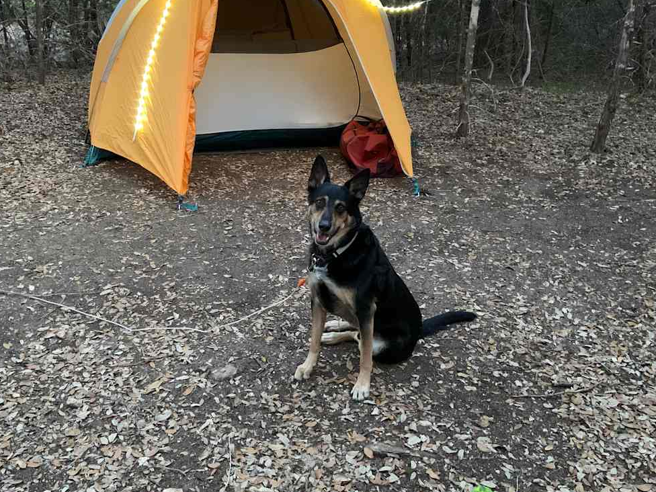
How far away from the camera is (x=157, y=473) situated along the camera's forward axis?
2779mm

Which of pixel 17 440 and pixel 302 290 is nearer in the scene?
pixel 17 440

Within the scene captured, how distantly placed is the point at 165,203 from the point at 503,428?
13.8 ft

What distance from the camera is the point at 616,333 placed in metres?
4.16

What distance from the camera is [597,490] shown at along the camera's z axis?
285 cm

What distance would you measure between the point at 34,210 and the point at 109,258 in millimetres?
1505

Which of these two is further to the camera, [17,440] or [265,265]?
[265,265]

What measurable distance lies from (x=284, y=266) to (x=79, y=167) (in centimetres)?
359

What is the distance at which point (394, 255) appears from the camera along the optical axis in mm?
5188

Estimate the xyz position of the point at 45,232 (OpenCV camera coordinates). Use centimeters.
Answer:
(-280, -13, 518)

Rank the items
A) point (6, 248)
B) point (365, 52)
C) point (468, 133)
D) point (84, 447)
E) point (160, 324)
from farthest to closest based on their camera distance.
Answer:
point (468, 133)
point (365, 52)
point (6, 248)
point (160, 324)
point (84, 447)

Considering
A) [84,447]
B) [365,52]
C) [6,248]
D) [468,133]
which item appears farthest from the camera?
[468,133]

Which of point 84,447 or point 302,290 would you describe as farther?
point 302,290

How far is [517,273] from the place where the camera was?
16.3 ft

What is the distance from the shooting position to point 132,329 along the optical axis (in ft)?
12.8

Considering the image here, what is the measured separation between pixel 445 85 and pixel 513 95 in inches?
71.1

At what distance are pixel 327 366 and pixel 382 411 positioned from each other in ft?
1.60

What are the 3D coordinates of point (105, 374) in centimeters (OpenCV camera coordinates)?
(-144, 83, 343)

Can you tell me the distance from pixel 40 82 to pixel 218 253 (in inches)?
336

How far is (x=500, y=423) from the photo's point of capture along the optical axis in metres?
3.24

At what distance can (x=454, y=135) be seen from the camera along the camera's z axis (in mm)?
8745

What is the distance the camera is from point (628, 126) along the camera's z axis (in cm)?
930

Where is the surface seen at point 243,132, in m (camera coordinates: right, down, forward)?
(-1.21, -1.62, 7.60)
